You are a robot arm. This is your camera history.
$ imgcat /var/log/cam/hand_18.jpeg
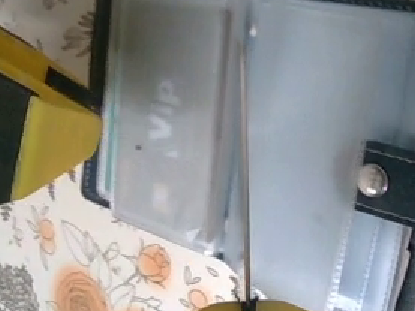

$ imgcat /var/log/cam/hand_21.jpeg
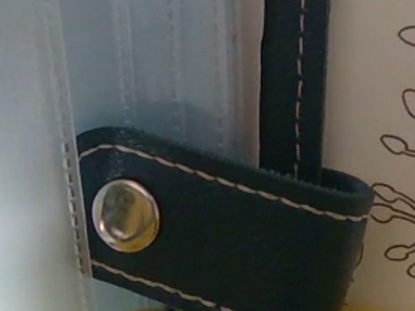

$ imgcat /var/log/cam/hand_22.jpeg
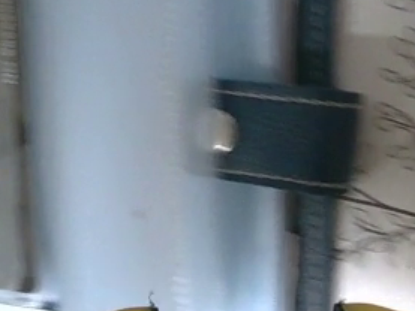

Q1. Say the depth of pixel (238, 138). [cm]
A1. It's 12.4 cm away.

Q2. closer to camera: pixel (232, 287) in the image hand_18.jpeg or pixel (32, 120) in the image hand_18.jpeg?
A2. That's pixel (32, 120) in the image hand_18.jpeg.

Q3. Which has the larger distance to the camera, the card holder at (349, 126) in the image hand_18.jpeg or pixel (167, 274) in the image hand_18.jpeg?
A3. Pixel (167, 274) in the image hand_18.jpeg is deeper.

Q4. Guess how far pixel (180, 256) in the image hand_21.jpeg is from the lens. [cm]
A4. Somewhere near 7.7 cm.

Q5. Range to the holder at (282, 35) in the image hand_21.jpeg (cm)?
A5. About 7.8 cm.

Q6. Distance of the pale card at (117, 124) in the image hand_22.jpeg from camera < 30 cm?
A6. Yes

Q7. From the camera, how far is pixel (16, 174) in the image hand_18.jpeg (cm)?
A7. About 18.6 cm.

